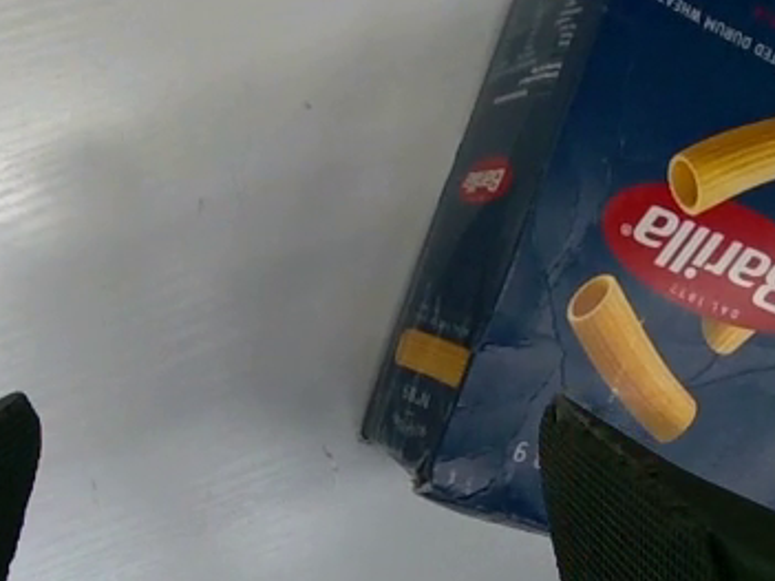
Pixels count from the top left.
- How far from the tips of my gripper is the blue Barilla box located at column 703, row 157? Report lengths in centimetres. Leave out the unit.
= 17.9
